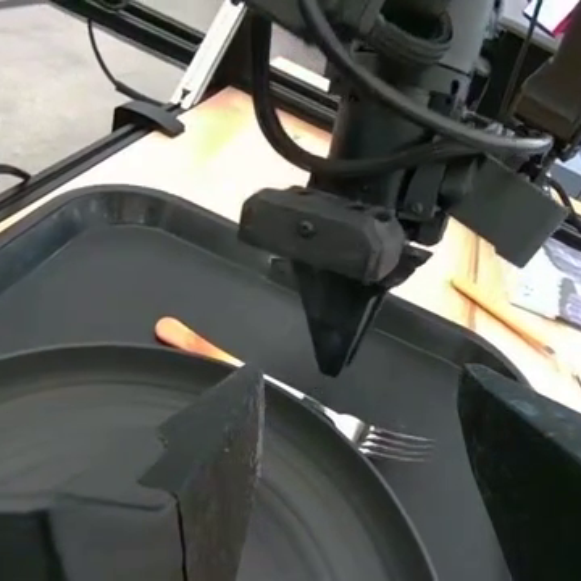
The gripper, to aim squarely at the fork at (381, 443), must move in the image down.
Measured sideways from the fingers, the position of the fork at (381, 443) is 2.6 centimeters right.
The approach depth from the fingertips to the orange handle at (173, 333) is about 18.7 centimeters.
Relative to the jaws, the side-to-side position of the orange handle at (173, 333) is 9.7 centimeters left.
Depth-wise, along the approach, the fork at (381, 443) lies in front of the fingers by 16.2 centimeters.
